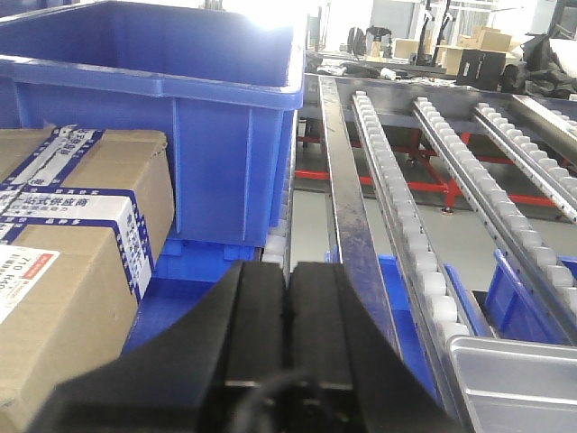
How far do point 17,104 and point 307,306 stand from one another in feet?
1.227

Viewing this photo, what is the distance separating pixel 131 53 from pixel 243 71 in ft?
0.654

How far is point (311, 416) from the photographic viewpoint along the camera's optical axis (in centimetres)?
7.1

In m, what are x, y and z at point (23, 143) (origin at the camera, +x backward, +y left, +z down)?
(-0.365, 0.207, -0.042)

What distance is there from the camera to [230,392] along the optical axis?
0.075 metres

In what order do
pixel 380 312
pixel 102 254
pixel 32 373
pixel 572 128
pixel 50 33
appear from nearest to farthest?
pixel 32 373 → pixel 102 254 → pixel 380 312 → pixel 50 33 → pixel 572 128

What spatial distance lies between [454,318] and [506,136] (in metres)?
0.594

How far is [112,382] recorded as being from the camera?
2.49 inches

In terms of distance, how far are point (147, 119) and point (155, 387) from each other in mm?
348

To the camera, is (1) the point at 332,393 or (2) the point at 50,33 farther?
(2) the point at 50,33

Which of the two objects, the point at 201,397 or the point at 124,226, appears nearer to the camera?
the point at 201,397

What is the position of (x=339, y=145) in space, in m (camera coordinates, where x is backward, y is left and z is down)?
(-0.694, -0.097, -0.078)

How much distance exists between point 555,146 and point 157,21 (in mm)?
762

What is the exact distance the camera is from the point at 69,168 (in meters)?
0.340

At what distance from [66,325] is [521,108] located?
0.977 meters

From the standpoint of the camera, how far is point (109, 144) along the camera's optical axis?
371 millimetres

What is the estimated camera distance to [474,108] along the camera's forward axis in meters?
0.982

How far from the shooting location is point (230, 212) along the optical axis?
0.419 meters

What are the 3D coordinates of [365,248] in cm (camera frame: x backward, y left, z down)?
(-42.1, -8.3, 5.0)

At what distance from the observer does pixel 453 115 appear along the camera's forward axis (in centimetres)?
99.1

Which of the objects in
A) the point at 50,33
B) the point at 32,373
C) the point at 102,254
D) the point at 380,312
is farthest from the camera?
the point at 50,33

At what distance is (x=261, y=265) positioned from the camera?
11.5cm

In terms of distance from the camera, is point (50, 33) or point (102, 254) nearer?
point (102, 254)
